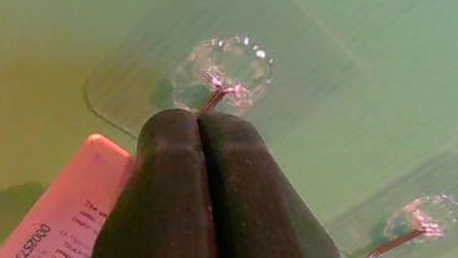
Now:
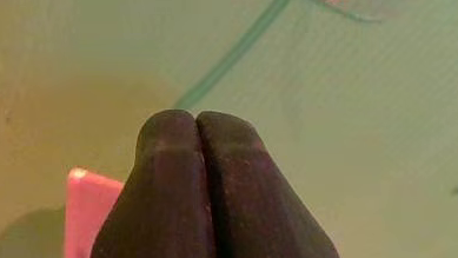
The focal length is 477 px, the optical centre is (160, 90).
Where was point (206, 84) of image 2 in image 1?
hidden
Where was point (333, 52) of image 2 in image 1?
hidden
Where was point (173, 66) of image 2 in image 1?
[55, 178]
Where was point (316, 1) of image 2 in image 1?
hidden
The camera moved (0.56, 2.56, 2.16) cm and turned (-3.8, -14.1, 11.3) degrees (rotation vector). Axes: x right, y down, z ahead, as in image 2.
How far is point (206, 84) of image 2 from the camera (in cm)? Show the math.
Same point in image 1: hidden, so can't triangulate
Estimated depth ≈ 13.1 cm
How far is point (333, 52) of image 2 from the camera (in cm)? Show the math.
Same point in image 1: hidden, so can't triangulate
Estimated depth ≈ 12.7 cm
